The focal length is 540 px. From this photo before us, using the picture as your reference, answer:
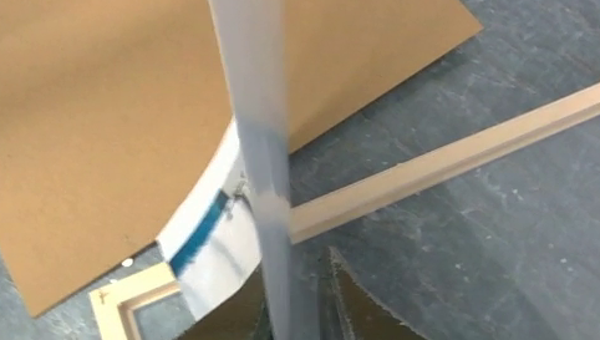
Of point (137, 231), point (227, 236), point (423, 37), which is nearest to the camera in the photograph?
point (227, 236)

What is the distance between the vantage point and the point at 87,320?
378 mm

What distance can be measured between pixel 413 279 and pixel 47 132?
306mm

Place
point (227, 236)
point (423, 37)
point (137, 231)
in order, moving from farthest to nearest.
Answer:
1. point (423, 37)
2. point (137, 231)
3. point (227, 236)

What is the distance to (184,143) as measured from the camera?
1.370 feet

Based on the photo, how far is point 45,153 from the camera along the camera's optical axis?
1.389ft

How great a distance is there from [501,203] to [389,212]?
0.085 metres

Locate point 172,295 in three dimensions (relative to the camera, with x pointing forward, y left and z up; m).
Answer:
(0.378, 0.090, -0.089)

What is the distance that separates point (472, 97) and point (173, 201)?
0.250m

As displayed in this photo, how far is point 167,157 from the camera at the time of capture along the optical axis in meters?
0.415

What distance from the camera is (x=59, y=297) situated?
1.251ft

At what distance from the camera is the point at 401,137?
425 mm

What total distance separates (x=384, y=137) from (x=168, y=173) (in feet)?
0.555

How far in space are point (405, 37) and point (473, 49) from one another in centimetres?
6.5

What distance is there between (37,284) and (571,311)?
1.253 feet

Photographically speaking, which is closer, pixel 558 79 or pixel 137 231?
pixel 137 231

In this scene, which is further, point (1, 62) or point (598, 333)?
point (1, 62)

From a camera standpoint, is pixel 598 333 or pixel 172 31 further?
pixel 172 31

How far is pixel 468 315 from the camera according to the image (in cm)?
37.2

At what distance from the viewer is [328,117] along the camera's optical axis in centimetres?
41.6

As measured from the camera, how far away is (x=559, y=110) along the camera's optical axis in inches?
16.12

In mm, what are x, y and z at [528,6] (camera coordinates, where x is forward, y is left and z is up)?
(468, -198, 141)

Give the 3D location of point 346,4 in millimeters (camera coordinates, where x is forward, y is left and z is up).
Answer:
(447, -39, 135)
